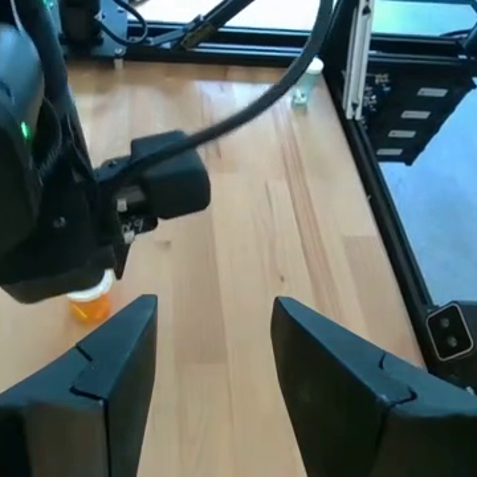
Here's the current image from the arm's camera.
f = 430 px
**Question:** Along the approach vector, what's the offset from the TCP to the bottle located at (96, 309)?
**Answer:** 24.8 cm

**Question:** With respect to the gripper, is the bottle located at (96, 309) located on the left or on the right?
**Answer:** left

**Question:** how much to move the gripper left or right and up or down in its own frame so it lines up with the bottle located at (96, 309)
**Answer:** 8.5 cm left, 13.4 cm down

